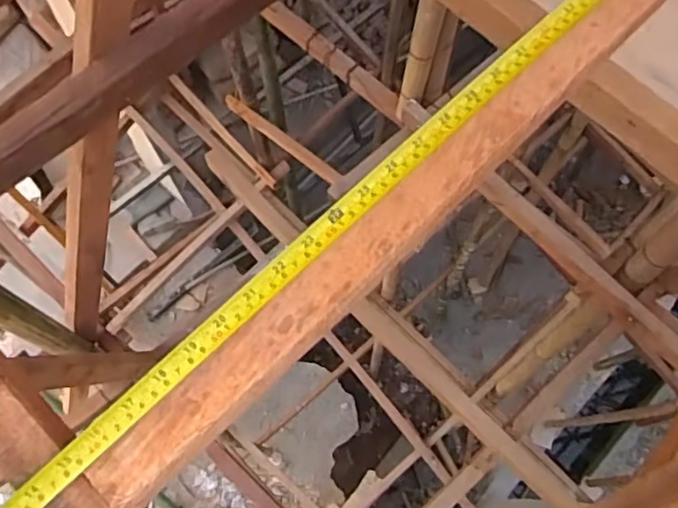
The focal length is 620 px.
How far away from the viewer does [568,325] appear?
2.10m

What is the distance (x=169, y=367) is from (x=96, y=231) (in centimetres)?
82.2

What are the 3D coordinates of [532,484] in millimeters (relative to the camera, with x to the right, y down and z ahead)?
(421, 503, 1293)

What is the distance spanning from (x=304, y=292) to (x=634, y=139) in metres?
0.50

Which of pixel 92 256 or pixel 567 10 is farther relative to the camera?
pixel 92 256

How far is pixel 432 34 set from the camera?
1523mm

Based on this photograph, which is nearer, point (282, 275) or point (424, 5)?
point (282, 275)

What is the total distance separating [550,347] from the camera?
7.301 feet

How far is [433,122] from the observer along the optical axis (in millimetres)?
428

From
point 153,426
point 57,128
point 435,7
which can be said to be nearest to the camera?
point 153,426

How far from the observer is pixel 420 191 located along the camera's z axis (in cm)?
42.9

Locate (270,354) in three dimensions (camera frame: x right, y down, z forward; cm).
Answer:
(-4.4, 6.5, 39.3)

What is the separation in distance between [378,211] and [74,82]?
1.818ft

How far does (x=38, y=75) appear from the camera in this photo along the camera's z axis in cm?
187.7

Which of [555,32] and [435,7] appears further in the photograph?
[435,7]

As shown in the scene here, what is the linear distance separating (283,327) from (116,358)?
98.3 cm

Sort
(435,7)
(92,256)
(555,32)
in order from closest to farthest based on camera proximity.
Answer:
(555,32)
(92,256)
(435,7)

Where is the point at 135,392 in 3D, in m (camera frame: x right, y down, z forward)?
(-0.125, 0.086, 0.379)

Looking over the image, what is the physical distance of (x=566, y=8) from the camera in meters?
0.45

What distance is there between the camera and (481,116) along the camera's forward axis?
1.442 feet

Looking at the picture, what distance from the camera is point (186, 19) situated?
0.87m

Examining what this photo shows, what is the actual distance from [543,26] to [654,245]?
3.553 feet

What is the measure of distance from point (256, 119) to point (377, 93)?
3.097 ft
